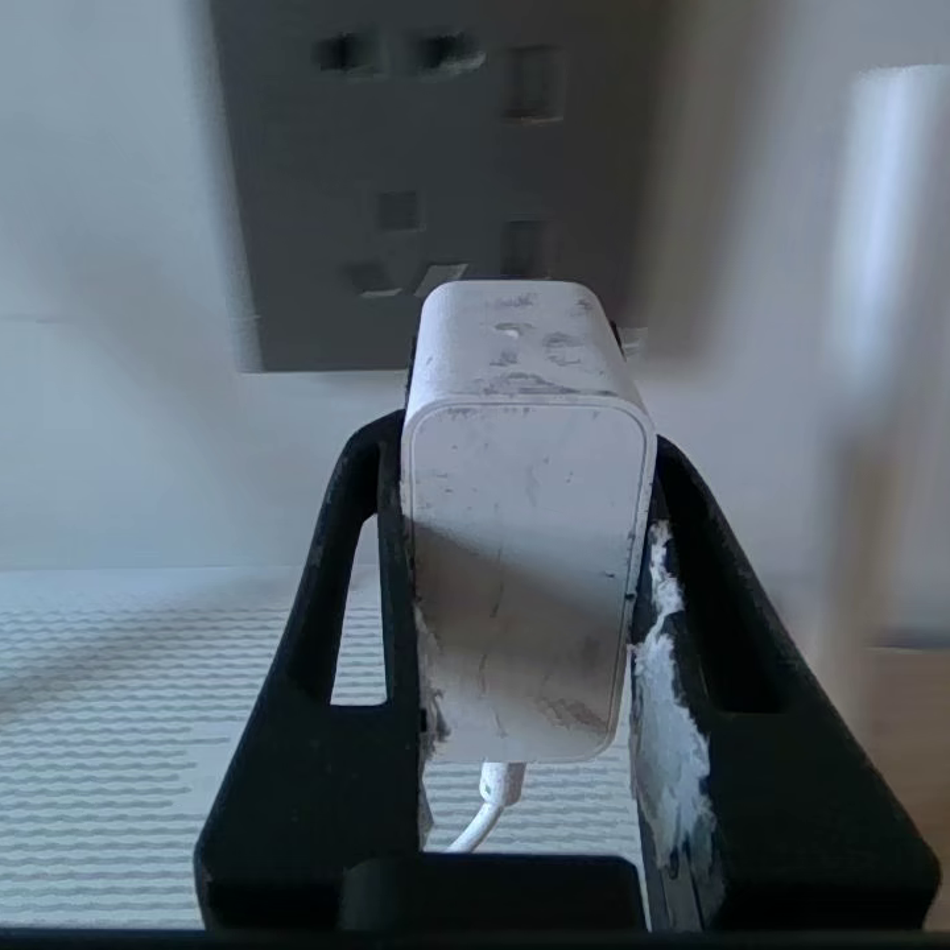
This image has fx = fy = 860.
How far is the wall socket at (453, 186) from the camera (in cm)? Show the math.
Actual size ≈ 8.3 cm
Opposite edges: (226, 186), (648, 186)
Apparent size = 648 - 226 = 422 px
Distance = focal length × actual size / apparent size = 860 × 8.3 / 422 = 16.9 cm
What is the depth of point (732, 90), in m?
0.164
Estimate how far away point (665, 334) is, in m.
0.201
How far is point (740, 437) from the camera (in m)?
0.221
